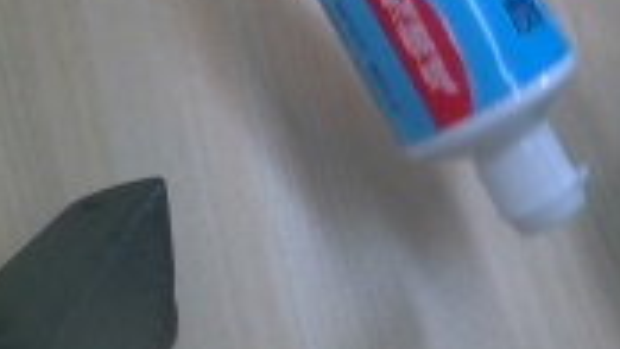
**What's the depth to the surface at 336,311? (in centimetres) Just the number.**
17.8

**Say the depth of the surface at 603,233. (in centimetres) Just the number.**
18.9

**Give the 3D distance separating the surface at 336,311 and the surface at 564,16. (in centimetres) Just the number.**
10.0

